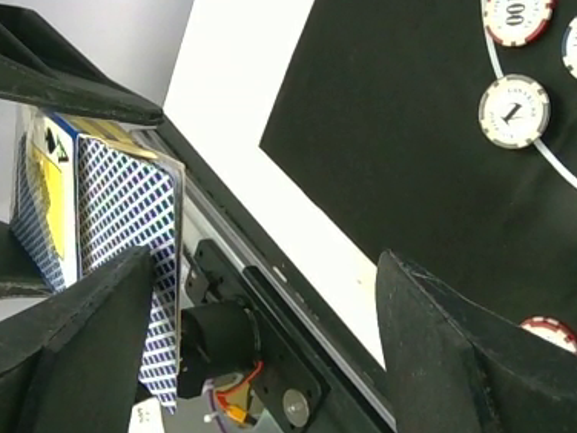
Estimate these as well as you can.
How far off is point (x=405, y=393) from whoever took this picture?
0.122 meters
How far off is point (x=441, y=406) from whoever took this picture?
0.098 meters
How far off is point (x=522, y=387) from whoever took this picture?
0.069 meters
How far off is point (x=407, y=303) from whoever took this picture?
0.120 meters
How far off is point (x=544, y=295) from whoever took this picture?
0.344 meters
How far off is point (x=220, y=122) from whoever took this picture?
0.575 meters
